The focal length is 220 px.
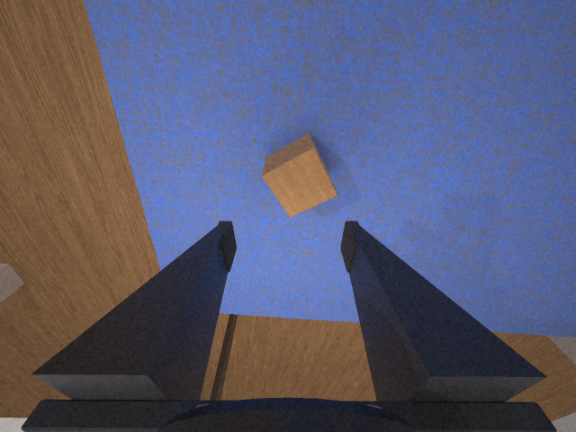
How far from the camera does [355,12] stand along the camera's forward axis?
15.9cm

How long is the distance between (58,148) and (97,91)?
1.192ft

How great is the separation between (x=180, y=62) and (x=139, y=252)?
1.493 m

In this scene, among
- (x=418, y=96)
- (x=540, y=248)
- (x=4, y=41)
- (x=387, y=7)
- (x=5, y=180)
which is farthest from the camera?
(x=5, y=180)

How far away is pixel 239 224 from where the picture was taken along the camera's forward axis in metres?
0.265

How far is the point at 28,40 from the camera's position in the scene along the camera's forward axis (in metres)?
0.789

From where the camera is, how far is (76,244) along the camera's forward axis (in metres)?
1.326

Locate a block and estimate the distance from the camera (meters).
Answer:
(298, 176), 0.180 meters

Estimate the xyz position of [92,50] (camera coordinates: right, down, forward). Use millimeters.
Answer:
(-718, -606, 807)

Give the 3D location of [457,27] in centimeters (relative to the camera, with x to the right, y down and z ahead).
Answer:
(12.7, -14.1, 16.4)

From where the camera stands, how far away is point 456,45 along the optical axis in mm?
170

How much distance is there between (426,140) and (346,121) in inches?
3.19

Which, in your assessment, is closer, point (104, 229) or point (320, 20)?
point (320, 20)

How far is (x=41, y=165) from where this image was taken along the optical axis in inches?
41.28

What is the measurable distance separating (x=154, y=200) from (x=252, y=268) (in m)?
0.149

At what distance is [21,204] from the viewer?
1.170 meters

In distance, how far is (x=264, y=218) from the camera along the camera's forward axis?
0.260 meters

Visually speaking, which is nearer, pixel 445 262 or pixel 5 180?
pixel 445 262
